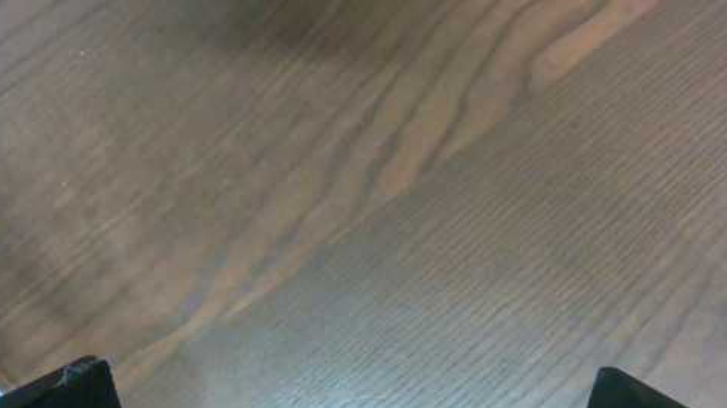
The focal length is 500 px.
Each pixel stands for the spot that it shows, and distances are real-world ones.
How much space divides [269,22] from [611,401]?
0.270 meters

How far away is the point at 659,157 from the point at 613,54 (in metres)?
0.064

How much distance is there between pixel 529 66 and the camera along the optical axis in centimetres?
29.0

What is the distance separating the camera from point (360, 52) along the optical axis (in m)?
0.292

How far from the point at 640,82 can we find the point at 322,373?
24.7 centimetres

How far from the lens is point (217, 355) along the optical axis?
0.284 meters

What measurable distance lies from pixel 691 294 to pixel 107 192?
0.343 metres

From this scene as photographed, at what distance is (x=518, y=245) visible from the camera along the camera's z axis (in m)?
0.285

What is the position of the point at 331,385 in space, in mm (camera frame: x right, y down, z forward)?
(-19, 106, 282)

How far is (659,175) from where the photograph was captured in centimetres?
28.6

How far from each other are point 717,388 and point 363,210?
0.223 metres

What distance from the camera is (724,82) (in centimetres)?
28.8

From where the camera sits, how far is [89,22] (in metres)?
0.295

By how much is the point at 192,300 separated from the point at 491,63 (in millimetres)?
222

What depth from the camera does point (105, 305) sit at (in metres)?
0.286

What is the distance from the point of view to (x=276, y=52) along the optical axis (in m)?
0.292

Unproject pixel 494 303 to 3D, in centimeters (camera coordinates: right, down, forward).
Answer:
(7.4, 5.7, 28.3)

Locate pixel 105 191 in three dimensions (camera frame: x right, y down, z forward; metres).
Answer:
(-0.154, -0.008, 0.290)
